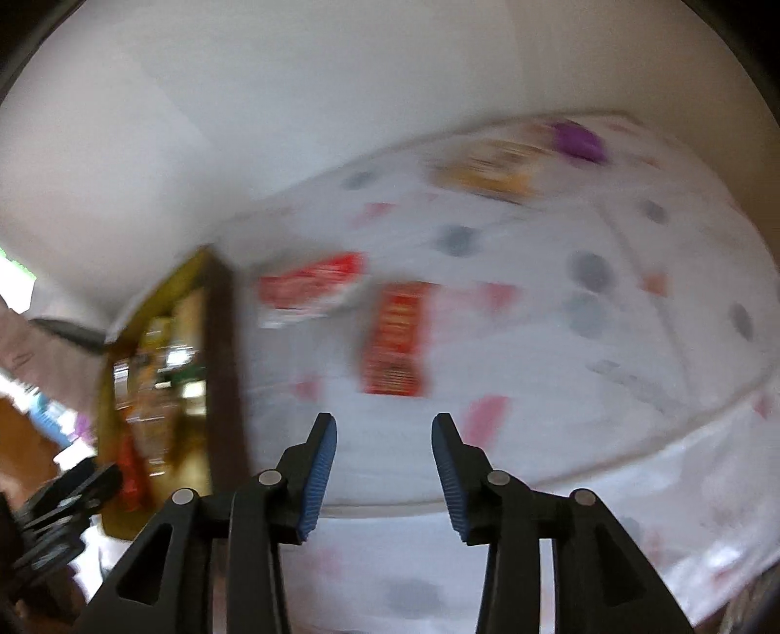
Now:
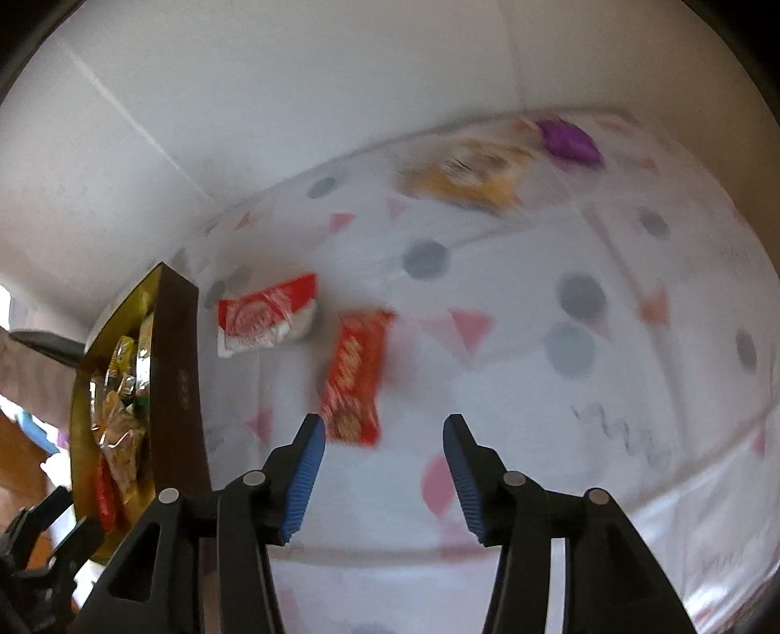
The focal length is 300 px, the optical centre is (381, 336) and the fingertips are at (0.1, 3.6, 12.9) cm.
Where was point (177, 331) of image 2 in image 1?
[219, 307]
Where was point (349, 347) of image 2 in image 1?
[393, 313]
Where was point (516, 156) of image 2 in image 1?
[533, 153]
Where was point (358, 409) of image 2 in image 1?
[404, 365]
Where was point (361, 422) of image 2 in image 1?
[407, 376]
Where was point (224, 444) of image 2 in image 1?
[268, 410]
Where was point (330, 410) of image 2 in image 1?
[376, 369]
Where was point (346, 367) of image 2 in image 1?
[391, 330]
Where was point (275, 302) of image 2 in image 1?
[320, 276]
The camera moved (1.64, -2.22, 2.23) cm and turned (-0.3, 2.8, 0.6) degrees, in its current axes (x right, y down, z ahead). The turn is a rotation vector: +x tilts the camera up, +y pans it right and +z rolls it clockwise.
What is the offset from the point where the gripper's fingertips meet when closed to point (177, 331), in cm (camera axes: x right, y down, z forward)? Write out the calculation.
Match in image 1: (219, 307)
Lens distortion: too large to triangulate
Depth ≈ 21.2 cm
Right of the camera ≈ -17.4 cm
Down from the camera ≈ -0.4 cm
Offset = (right, down, depth) - fingertips = (-17.4, -0.4, 21.2) - (0.1, 3.6, 12.9) = (-17.5, -4.0, 8.3) cm
If I closed now, would that point be between the fingertips? no
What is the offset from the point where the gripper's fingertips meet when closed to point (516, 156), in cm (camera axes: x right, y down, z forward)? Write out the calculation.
Match in image 1: (533, 153)
Lens distortion: too large to triangulate
Depth ≈ 17.5 cm
Right of the camera ≈ 10.0 cm
Down from the camera ≈ -13.3 cm
Offset = (right, down, depth) - fingertips = (10.0, -13.3, 17.5) - (0.1, 3.6, 12.9) = (9.9, -16.9, 4.6) cm
If I closed now, would that point be between the fingertips? no
